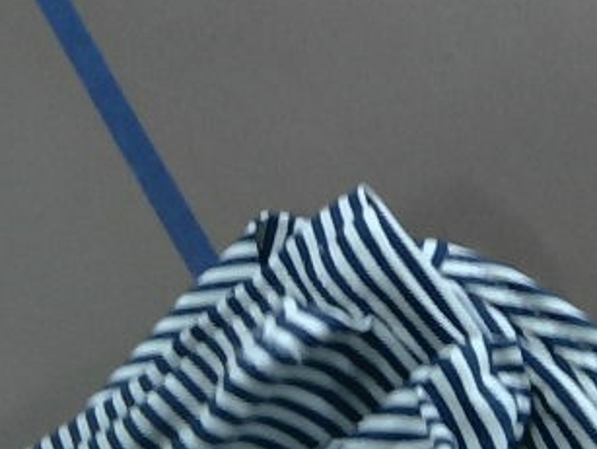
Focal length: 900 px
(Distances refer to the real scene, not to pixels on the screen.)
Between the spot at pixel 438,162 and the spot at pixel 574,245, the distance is 0.04 meters.
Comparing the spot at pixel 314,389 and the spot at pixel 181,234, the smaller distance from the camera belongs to the spot at pixel 314,389.
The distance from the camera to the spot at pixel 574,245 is 0.23 meters.
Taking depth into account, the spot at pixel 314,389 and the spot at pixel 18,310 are 0.11 meters apart.
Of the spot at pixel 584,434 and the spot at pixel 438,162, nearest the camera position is the spot at pixel 584,434.
